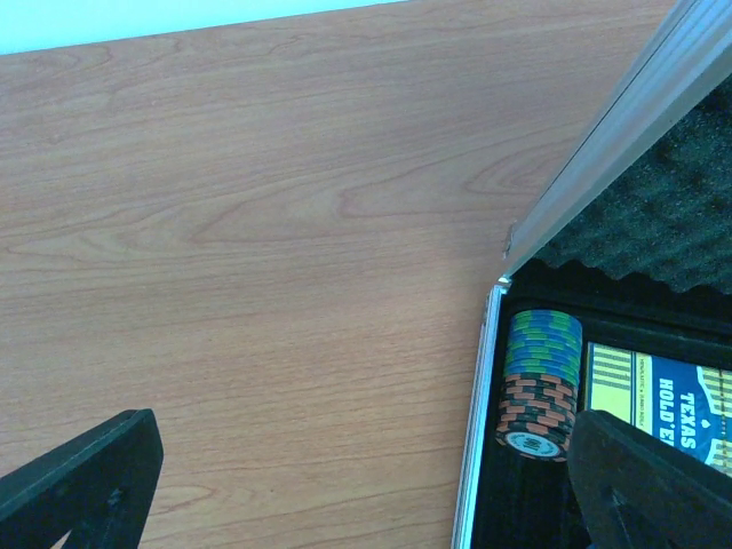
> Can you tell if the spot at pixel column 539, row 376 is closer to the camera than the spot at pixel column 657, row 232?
no
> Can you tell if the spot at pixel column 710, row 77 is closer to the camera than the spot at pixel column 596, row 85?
yes
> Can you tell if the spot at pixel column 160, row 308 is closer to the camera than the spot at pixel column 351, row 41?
yes
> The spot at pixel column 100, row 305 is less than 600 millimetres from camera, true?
yes
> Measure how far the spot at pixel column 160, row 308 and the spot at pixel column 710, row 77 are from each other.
300 millimetres
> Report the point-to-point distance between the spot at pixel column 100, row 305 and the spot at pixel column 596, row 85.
410 millimetres
